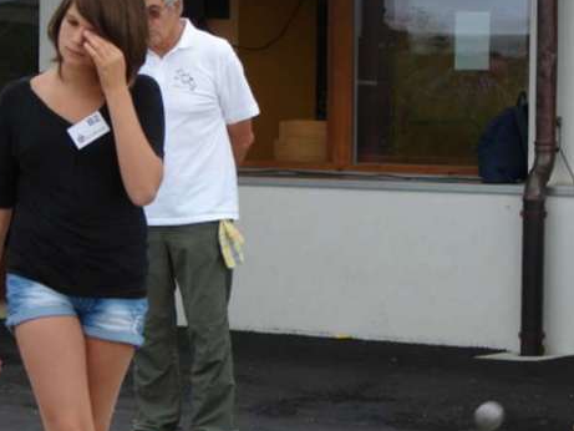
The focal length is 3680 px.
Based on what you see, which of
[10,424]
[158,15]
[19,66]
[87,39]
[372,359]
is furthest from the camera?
[19,66]

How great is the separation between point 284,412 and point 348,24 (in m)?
5.96

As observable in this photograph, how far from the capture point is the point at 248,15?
23.4 metres

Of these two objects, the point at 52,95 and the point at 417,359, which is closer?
the point at 52,95

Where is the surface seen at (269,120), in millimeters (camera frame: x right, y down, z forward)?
(-110, -601, 23209)

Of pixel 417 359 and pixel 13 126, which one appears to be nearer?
pixel 13 126

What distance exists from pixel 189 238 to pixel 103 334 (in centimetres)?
421

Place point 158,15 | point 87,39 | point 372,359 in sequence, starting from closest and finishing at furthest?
point 87,39 < point 158,15 < point 372,359

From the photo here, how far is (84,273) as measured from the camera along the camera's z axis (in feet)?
30.8

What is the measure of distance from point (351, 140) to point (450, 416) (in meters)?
5.89

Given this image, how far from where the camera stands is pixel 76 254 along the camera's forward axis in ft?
30.8

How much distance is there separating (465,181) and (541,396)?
3.96 metres

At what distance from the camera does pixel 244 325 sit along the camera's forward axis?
22.2m

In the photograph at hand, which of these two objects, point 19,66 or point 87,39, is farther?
point 19,66

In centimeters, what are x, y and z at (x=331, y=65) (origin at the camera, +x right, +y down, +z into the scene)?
(28, -93, 2274)

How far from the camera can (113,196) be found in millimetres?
9488

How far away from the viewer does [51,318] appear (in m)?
9.32

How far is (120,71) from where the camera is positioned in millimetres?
9327

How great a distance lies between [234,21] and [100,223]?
1404 cm

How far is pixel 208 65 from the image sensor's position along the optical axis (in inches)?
539

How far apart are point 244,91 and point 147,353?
1059mm

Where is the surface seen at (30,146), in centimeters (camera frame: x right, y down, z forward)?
(-66, -18, 945)

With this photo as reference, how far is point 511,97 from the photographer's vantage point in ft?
71.5
